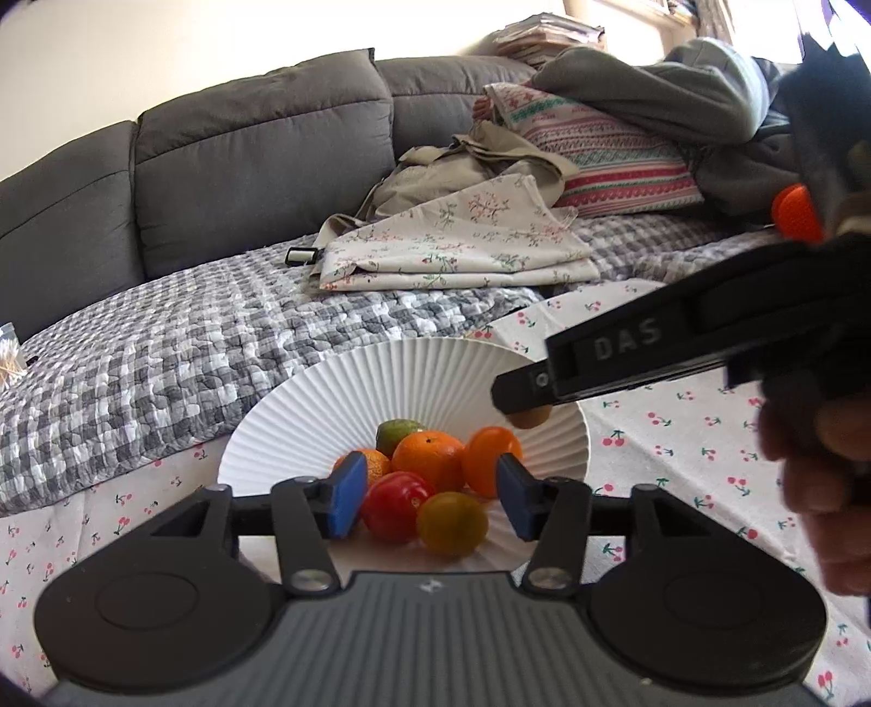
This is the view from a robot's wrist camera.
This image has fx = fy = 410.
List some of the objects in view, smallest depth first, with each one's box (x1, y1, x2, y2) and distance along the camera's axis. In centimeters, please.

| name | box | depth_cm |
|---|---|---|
| red tomato | [360, 472, 436, 544] | 17.7 |
| orange tomato | [462, 426, 522, 499] | 19.9 |
| orange tomato | [391, 430, 464, 493] | 20.8 |
| orange tomato | [333, 449, 392, 486] | 21.7 |
| green fruit | [376, 419, 426, 458] | 24.2 |
| white paper plate | [218, 338, 588, 581] | 28.2 |
| gray blanket | [0, 214, 728, 516] | 29.1 |
| floral folded cloth | [320, 173, 598, 290] | 50.0 |
| striped patterned pillow | [486, 83, 703, 216] | 52.5 |
| beige bag | [356, 121, 577, 222] | 63.4 |
| gray sofa | [0, 49, 532, 341] | 66.3 |
| stack of magazines | [489, 13, 606, 69] | 85.6 |

